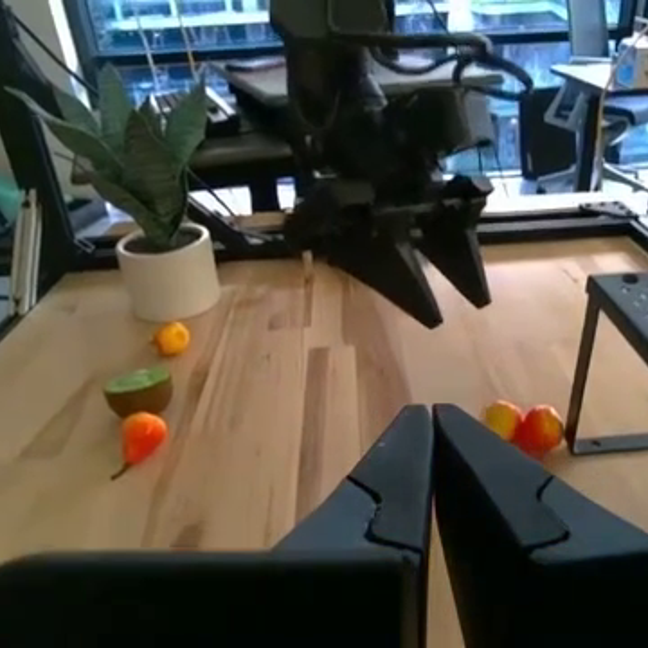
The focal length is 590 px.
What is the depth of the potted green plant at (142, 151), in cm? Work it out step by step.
Actual size ≈ 23.8 cm
Edge pixels: (99, 73), (219, 288)
Apparent size = √((219 - 99)² + (288 - 73)²) = 246 px
Depth = focal length · actual size / apparent size = 590 · 23.8 / 246 = 57.1 cm
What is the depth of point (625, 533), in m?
0.061
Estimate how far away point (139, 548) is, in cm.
35.7
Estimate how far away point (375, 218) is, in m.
0.339
